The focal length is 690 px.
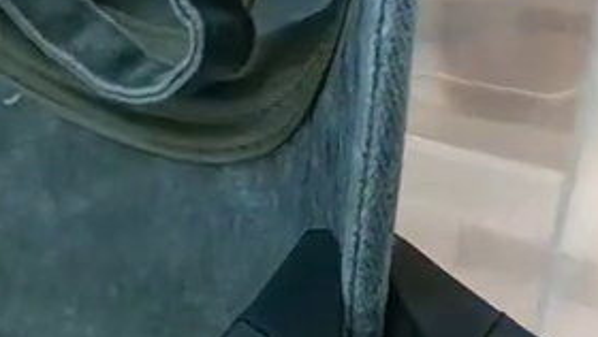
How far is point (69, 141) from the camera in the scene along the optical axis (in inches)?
7.49

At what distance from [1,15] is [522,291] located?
20.6 cm

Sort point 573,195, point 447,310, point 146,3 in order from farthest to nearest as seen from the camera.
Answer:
point 573,195 → point 146,3 → point 447,310

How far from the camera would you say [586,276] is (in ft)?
0.838

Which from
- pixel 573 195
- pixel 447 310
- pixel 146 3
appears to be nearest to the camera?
pixel 447 310

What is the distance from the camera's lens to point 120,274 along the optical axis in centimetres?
18.9

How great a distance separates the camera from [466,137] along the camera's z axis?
271 millimetres

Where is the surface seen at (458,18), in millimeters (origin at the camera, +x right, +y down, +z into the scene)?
(61, -58, 265)

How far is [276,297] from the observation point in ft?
0.264

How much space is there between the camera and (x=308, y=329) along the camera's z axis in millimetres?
72

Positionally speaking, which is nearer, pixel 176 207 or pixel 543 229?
pixel 176 207

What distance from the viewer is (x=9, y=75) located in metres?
0.186

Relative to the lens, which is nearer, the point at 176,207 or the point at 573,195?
the point at 176,207

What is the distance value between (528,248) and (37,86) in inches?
7.24

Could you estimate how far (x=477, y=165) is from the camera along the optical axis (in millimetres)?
271

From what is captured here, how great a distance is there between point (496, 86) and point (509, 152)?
0.084ft

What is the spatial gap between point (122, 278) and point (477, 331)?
5.30 inches

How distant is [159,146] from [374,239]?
108 mm

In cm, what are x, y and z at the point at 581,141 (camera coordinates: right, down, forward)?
(10.1, -1.0, 24.8)

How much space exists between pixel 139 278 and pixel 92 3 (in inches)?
2.87

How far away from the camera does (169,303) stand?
7.25 inches

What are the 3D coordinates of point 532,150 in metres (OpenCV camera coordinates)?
(0.087, -0.007, 0.258)

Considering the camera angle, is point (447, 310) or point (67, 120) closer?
point (447, 310)
